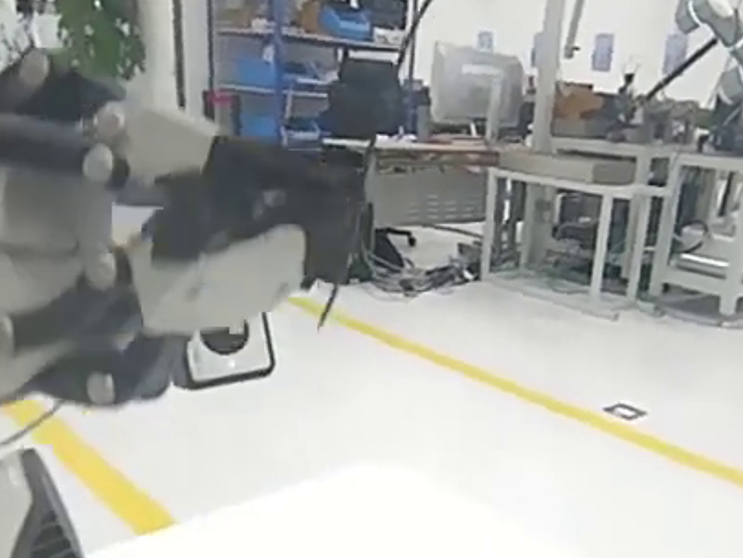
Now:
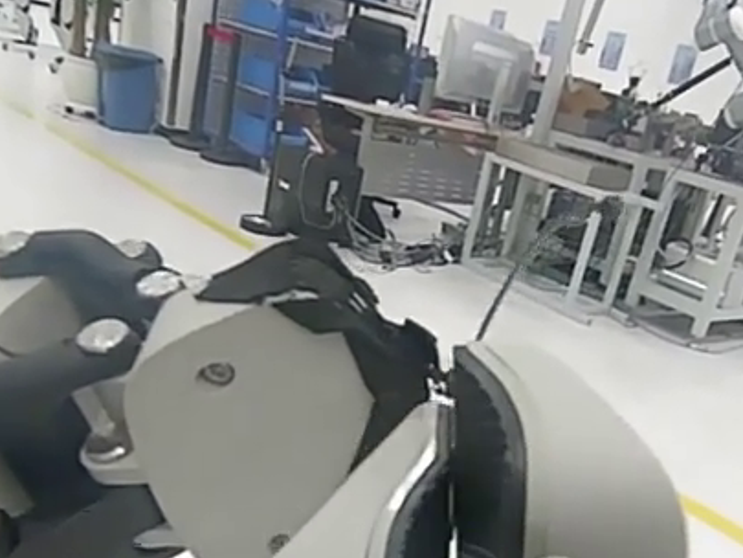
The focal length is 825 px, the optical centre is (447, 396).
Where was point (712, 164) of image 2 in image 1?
[714, 143]
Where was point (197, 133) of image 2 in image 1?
hidden
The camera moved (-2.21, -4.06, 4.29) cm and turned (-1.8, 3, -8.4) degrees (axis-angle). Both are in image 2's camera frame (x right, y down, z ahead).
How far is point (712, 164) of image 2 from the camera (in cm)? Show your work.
Same point in image 1: (714, 143)
Lens distortion: small
Corrected for the turn = (714, 143) rotated by (1.8, -3, 8.4) degrees = (705, 157)
Shift in x = 705 - 712 = -7 px, too small to triangulate
Depth ≈ 418.6 cm
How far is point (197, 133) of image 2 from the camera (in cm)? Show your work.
Same point in image 1: hidden, so can't triangulate
Depth ≈ 497.4 cm
